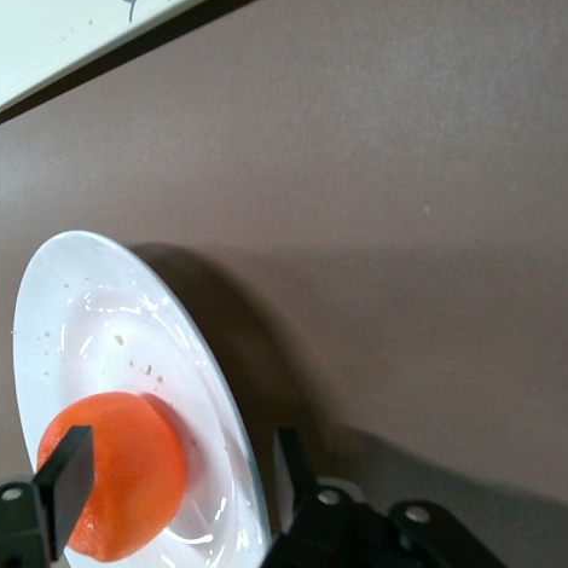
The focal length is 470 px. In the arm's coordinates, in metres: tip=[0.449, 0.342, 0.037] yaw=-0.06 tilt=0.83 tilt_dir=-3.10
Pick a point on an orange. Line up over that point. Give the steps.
Orange: pixel (117, 476)
Spot straight below the gripper: (270, 408)
Error right in the image ≈ -0.037 m
Error up in the image ≈ -0.026 m
Image right, in the arm's axes = (cos(yaw), sin(yaw)) = (cos(-0.06), sin(-0.06)) = (0.998, -0.060)
Image up, in the arm's axes = (-sin(yaw), cos(yaw)) = (0.060, 0.998)
Move = error right × image right + error up × image up = -0.037 × (0.998, -0.060) + (-0.026) × (0.060, 0.998) = (-0.038, -0.024) m
New position = tip + move = (0.449, 0.342) + (-0.038, -0.024) = (0.411, 0.318) m
Length of the move = √((-0.038)² + (-0.024)²) = 0.045 m
Lined up before moving (within 0.02 m)? 0.045 ≥ 0.02, so no
